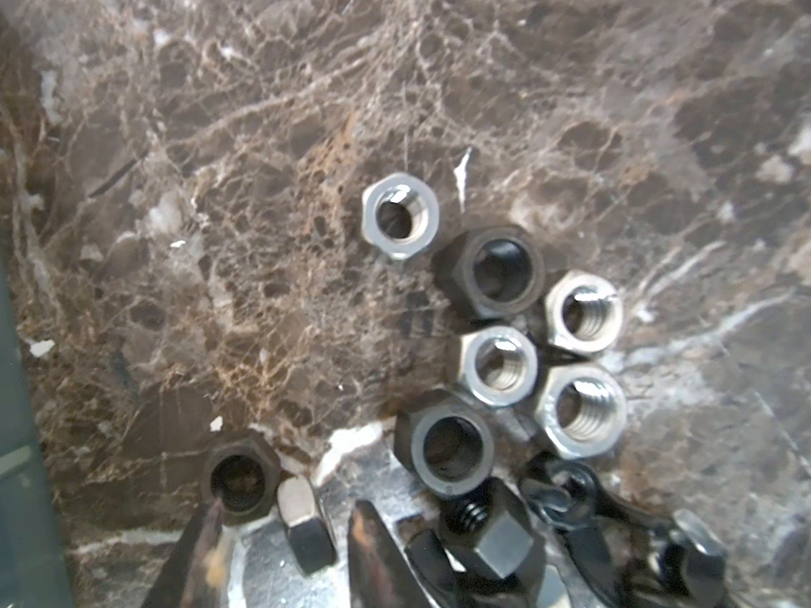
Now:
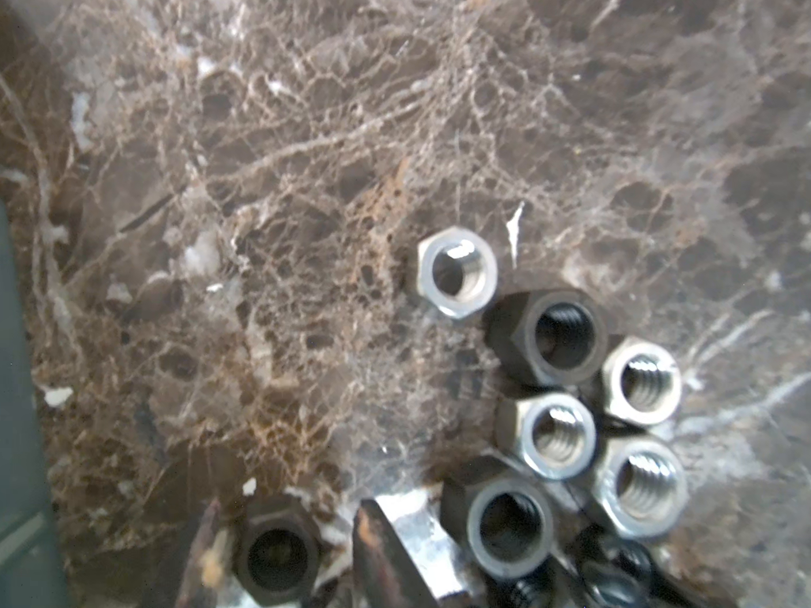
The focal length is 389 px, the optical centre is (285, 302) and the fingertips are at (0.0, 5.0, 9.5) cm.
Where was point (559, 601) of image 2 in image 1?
[496, 513]
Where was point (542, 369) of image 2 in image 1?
[481, 303]
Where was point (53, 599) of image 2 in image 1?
[44, 527]
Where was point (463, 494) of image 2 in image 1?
[408, 421]
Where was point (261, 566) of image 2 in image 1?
[227, 493]
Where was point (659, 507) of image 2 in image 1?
[601, 430]
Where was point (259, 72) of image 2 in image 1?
[211, 40]
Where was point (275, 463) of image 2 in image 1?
[239, 402]
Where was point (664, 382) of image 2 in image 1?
[607, 312]
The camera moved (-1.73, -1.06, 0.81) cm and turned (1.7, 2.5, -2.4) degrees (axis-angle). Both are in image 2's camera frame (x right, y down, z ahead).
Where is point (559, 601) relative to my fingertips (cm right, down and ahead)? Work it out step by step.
In image 1: (496, 513)
Lens distortion: small
Without the rotation = (496, 513) rotated by (-1.7, -2.5, 2.4) degrees = (469, 532)
Shift in x = 469 - 559 = -90 px
Pixels from centre = 469 - 285 = 184 px
Depth = (focal length * move right - pixels from centre * move ahead) / shift = (389 * (-1.73) - 184 * 0.81) / (-90) = (-672.97 - 149.04) / (-90) = -822.01 / (-90) = 9.1 cm
Right of the camera ≈ 6.5 cm
Down from the camera ≈ 6.6 cm
Offset = (right, down, depth) - fingertips = (6.5, 6.6, 9.1) - (0.0, 5.0, 9.5) = (6.5, 1.6, -0.4) cm
Between the fingers? no
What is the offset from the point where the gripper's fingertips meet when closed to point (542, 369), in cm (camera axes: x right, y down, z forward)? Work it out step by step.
In image 1: (481, 303)
Lens distortion: small
Without the rotation = (481, 303) rotated by (-1.7, -2.5, 2.4) degrees = (460, 322)
Shift in x = 460 - 542 = -82 px
Pixels from centre = 460 - 285 = 175 px
Depth = (focal length * move right - pixels from centre * move ahead) / shift = (389 * (-1.73) - 175 * 0.81) / (-82) = (-672.97 - 141.75) / (-82) = -814.72 / (-82) = 9.9 cm
Right of the camera = (x - centre x) * depth / focal length = (542 - 285) * 9.9 / 389 = 6.5 cm
Down from the camera = (y - centre y) * depth / focal length = (369 - 302) * 9.9 / 389 = 1.7 cm
Offset = (right, down, depth) - fingertips = (6.5, 1.7, 9.9) - (0.0, 5.0, 9.5) = (6.5, -3.3, 0.4) cm
Between the fingers? no
